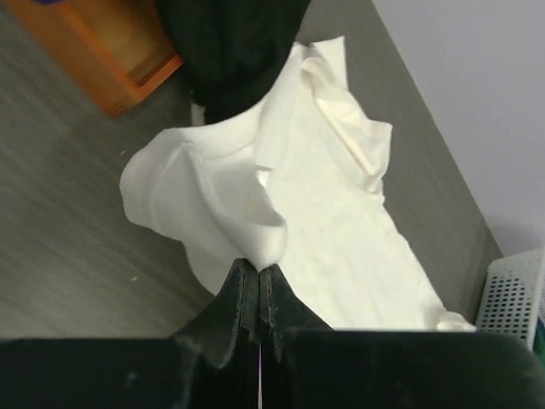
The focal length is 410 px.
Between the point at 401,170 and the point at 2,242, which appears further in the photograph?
the point at 401,170

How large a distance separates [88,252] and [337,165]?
28.3 centimetres

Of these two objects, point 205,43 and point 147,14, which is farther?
point 147,14

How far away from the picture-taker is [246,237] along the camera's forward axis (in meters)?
0.136

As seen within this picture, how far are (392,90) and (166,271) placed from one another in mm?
425

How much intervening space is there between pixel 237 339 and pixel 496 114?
0.656m

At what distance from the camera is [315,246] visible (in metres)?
0.434

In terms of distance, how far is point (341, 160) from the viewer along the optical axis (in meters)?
0.471

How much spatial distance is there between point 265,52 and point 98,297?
0.697ft

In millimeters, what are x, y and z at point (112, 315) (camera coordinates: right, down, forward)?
(-114, 79, 288)

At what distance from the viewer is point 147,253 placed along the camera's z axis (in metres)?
0.311

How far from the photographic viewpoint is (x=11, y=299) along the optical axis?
246 millimetres

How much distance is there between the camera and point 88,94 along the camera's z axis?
0.953ft

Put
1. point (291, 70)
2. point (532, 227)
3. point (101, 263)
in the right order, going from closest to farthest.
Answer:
point (101, 263) → point (291, 70) → point (532, 227)

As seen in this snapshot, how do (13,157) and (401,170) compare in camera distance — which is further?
(401,170)

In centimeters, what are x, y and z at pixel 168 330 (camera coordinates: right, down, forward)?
(-8.1, 9.9, 31.7)

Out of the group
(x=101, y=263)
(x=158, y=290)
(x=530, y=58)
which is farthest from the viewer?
(x=530, y=58)

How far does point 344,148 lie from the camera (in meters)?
0.473

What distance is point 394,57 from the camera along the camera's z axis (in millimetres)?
598

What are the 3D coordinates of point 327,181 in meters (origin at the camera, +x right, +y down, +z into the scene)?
(0.060, -0.025, 0.455)

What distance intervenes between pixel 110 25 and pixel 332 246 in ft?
0.970

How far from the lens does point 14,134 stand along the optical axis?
0.842 feet

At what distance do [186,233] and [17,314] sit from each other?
0.500 feet
